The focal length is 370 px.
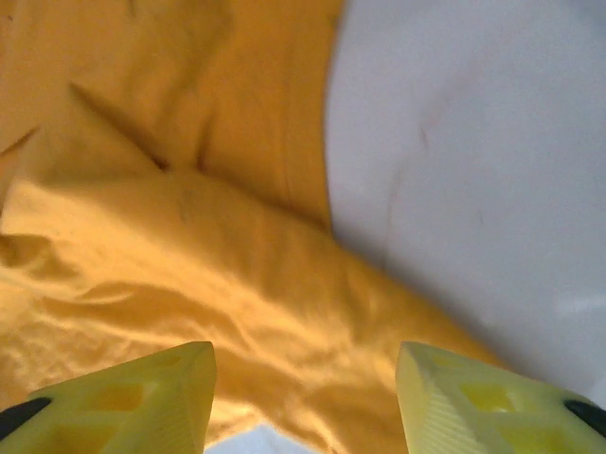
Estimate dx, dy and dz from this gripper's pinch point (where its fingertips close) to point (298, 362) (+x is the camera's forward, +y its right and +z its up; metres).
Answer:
(0.117, -0.003, -0.043)

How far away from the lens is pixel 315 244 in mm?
184

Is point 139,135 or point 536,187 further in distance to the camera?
point 139,135

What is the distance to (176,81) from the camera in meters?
0.202

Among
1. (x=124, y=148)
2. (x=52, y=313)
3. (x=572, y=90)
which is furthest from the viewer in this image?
(x=52, y=313)

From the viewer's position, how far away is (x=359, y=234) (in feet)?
0.637

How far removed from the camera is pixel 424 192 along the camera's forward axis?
0.177 metres

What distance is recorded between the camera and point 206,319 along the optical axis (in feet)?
0.778

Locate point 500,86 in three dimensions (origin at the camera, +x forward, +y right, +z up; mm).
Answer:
(155, 84, 59)

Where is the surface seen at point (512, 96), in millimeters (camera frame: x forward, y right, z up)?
(155, 89, 55)

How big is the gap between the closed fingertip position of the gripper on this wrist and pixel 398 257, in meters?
0.109

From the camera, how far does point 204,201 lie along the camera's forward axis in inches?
7.34

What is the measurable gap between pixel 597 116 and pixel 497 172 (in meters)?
0.040

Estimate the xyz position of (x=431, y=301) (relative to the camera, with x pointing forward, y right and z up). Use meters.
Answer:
(0.189, 0.066, -0.038)

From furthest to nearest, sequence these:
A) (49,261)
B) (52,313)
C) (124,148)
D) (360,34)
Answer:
(52,313), (49,261), (124,148), (360,34)

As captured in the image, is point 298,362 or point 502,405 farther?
point 298,362

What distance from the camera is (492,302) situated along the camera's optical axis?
0.179m

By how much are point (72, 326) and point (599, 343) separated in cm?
34.5

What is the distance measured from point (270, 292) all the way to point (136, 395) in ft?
0.373

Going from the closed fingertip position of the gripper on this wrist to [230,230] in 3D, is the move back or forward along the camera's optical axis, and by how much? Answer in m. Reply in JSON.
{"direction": "forward", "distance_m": 0.091}

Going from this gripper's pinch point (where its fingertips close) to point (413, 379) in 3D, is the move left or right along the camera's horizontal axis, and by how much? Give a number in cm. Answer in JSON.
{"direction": "right", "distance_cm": 2.3}

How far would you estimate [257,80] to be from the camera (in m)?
0.189

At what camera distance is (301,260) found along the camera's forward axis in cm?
18.2

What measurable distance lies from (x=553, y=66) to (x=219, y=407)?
0.266 meters

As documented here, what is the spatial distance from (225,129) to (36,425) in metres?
0.166

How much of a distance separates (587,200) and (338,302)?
0.116m
